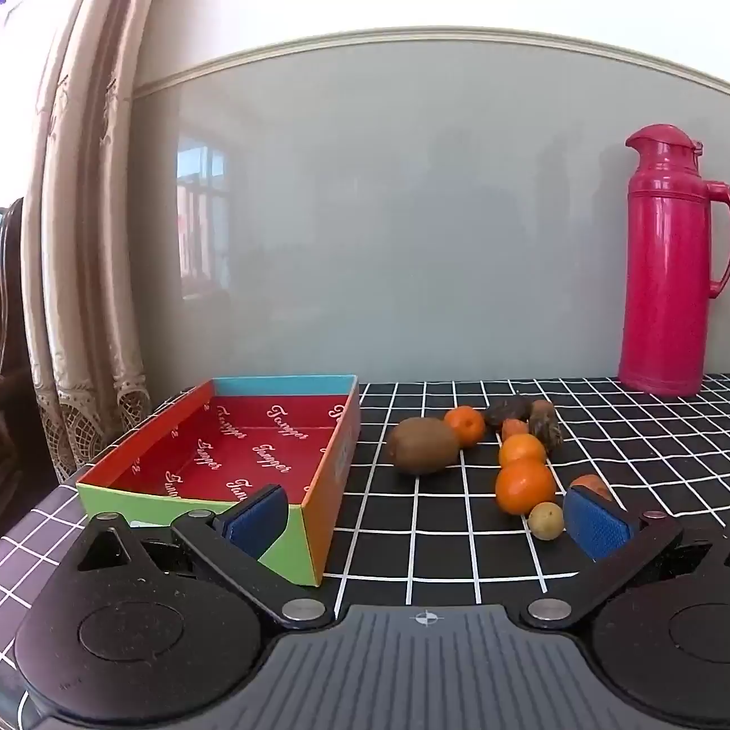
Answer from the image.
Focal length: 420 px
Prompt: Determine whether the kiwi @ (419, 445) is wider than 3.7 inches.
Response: No.

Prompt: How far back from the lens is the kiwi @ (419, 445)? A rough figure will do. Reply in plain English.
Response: It's about 13 inches away.

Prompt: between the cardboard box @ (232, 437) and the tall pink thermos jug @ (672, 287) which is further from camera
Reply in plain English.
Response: The tall pink thermos jug lies farther out.

